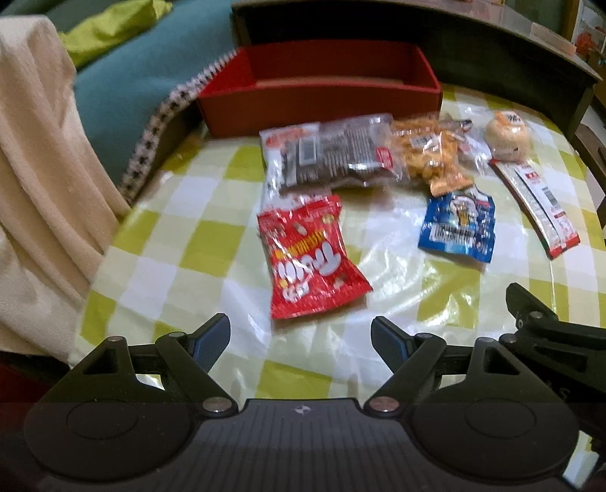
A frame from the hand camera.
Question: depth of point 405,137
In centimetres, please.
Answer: about 25.4 cm

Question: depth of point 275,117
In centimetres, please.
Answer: about 31.0 cm

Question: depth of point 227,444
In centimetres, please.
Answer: about 4.6 cm

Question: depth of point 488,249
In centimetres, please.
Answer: about 21.0 cm

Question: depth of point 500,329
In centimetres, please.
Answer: about 19.0 cm

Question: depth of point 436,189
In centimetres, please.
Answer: about 24.6 cm

